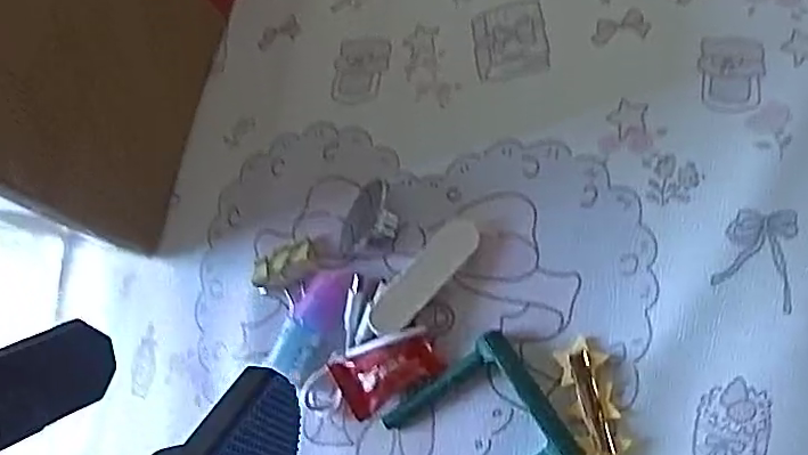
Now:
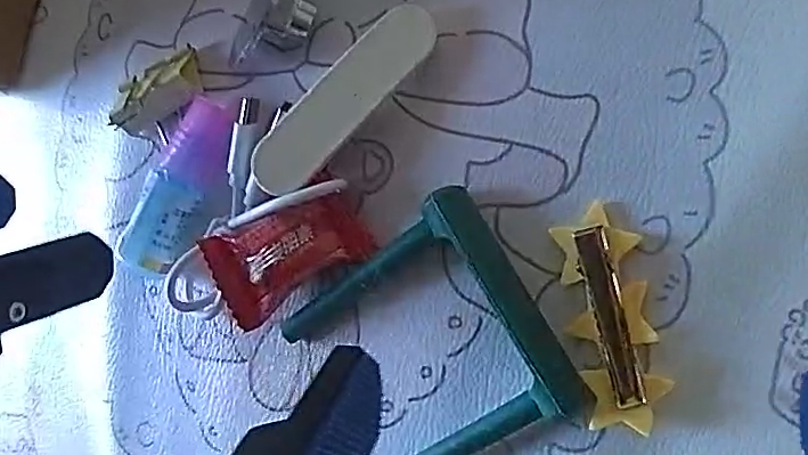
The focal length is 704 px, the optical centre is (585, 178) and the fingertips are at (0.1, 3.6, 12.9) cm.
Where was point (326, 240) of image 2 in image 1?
[414, 363]
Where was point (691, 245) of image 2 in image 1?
[638, 360]
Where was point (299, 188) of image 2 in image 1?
[396, 332]
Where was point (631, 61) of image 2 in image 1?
[599, 250]
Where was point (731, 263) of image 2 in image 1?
[663, 370]
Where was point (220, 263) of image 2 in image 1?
[343, 380]
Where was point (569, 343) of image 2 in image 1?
[568, 422]
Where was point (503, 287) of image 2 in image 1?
[527, 389]
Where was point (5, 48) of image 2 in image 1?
[147, 223]
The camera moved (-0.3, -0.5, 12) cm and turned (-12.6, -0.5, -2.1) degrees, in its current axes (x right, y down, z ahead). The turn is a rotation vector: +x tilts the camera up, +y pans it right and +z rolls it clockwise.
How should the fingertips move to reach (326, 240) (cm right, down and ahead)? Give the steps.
In image 1: (414, 363)
Lens distortion: small
Corrected for the turn = (414, 363) rotated by (12.6, 0.5, 2.1) degrees = (422, 198)
Shift in x = 422 - 326 = 96 px
Pixels from centre = 422 - 585 = -163 px
Depth = (focal length · move right - pixels from centre · move ahead) / shift = (704 · (-0.3) - (-163) · 12) / 96 = (-211.2 - (-1956)) / 96 = 1744.8 / 96 = 18.2 cm
Right of the camera ≈ -7.1 cm
Down from the camera ≈ 1.7 cm
From the fingertips = (right, down, depth) - fingertips = (-7.1, 1.7, 18.2) - (0.1, 3.6, 12.9) = (-7.2, -1.9, 5.3) cm
Between the fingers? no
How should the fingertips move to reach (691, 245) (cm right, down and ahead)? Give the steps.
In image 1: (638, 360)
Lens distortion: small
Corrected for the turn = (638, 360) rotated by (12.6, 0.5, 2.1) degrees = (639, 203)
Shift in x = 639 - 691 = -52 px
Pixels from centre = 639 - 585 = 54 px
Depth = (focal length · move right - pixels from centre · move ahead) / shift = (704 · (-0.3) - 54 · 12) / (-52) = (-211.2 - 648) / (-52) = -859.2 / (-52) = 16.5 cm
Right of the camera = (x - centre x) · depth / focal length = (691 - 585) · 16.5 / 704 = 2.5 cm
Down from the camera = (y - centre y) · depth / focal length = (245 - 178) · 16.5 / 704 = 1.6 cm
From the fingertips = (right, down, depth) - fingertips = (2.5, 1.6, 16.5) - (0.1, 3.6, 12.9) = (2.4, -2.0, 3.6) cm
Between the fingers? no
